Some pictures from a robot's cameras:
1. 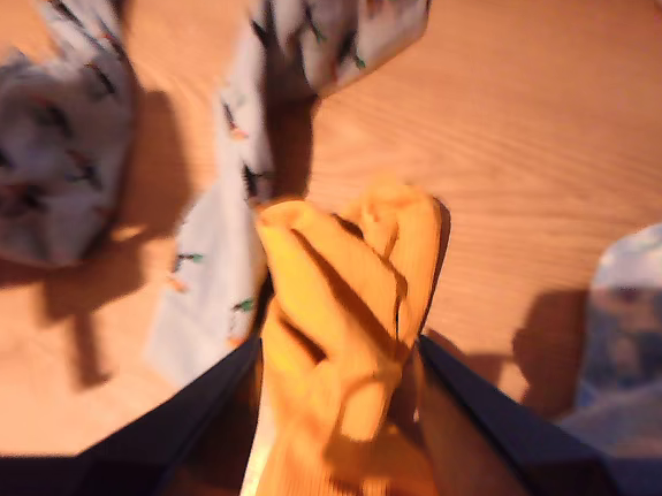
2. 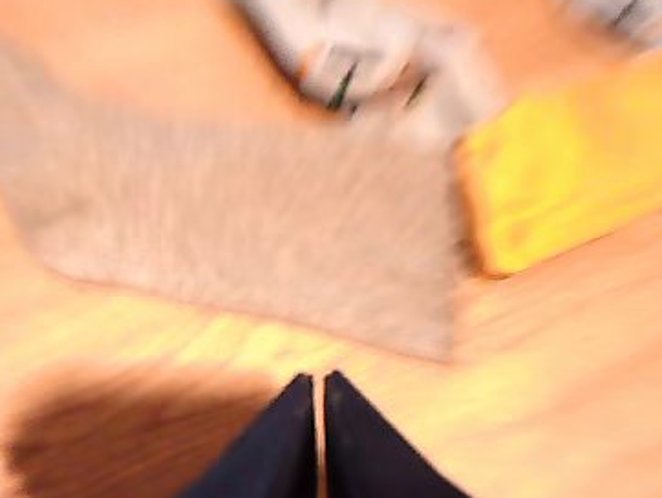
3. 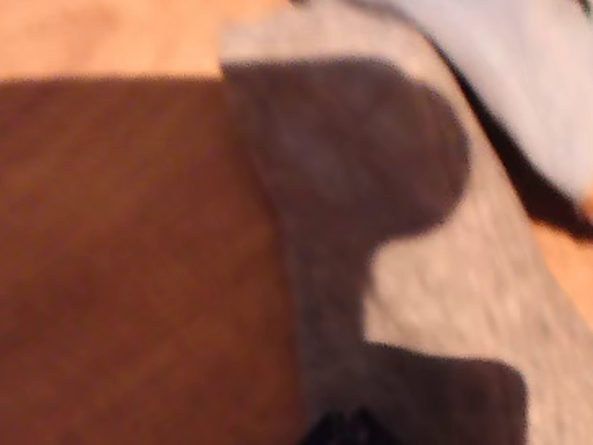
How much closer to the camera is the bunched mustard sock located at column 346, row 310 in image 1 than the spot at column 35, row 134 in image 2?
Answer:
6.3 centimetres.
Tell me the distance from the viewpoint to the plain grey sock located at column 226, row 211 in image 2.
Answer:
About 27.3 centimetres.
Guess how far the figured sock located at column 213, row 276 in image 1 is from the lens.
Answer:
About 26.8 centimetres.
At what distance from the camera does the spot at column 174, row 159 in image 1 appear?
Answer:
About 31.0 centimetres.
